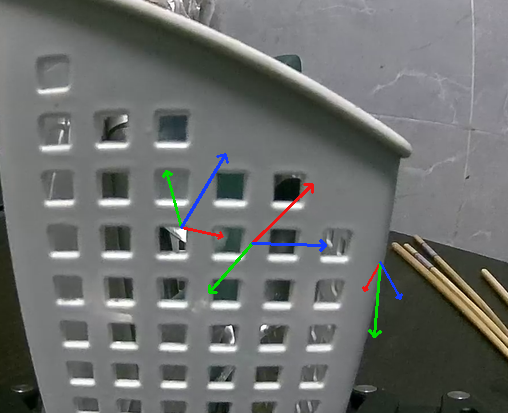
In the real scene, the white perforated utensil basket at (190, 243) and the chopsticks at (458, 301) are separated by 31.7 centimeters, point to point.
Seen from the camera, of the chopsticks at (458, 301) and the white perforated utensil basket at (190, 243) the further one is the chopsticks.
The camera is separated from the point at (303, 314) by 8.2 centimeters.
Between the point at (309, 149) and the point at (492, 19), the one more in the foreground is the point at (309, 149).
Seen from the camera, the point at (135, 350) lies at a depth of 8.0 centimeters.
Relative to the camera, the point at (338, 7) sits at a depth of 51.6 centimeters.
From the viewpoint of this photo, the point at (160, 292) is 7.8 centimeters away.
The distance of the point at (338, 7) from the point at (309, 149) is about 52.1 centimeters.
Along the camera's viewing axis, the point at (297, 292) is 8.1 centimeters out.
